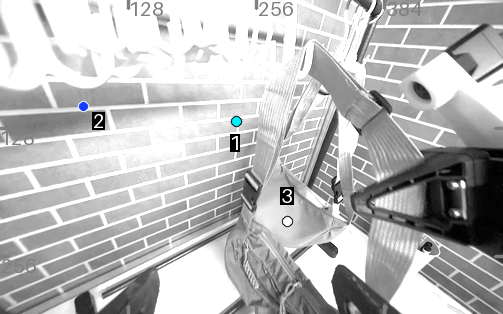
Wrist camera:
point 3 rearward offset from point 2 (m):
0.23
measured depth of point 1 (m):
0.47
